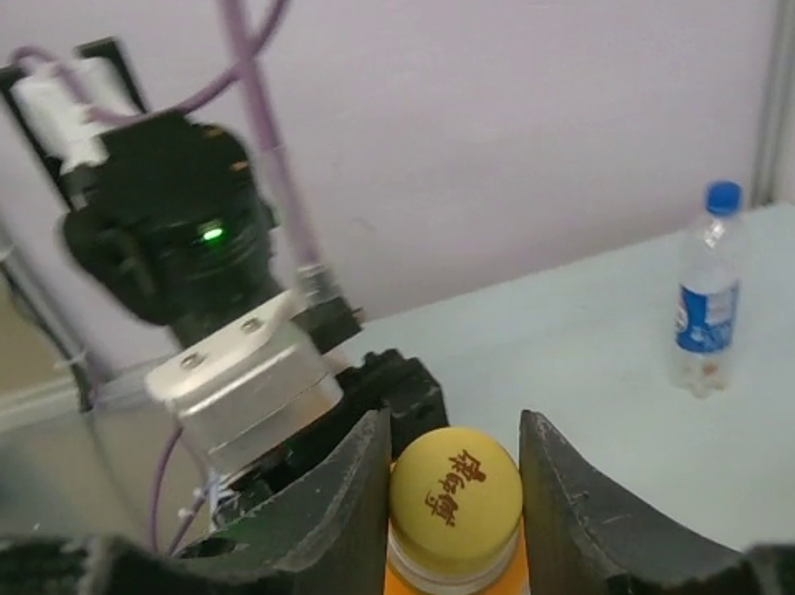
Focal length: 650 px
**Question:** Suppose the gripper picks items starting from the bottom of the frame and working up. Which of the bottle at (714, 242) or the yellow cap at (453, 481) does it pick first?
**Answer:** the yellow cap

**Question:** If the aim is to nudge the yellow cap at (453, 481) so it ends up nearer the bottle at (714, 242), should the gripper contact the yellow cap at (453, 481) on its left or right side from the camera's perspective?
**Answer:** left

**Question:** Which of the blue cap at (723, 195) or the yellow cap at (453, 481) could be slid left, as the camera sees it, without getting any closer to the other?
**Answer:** the yellow cap

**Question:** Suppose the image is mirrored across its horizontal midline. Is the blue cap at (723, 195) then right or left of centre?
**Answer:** right

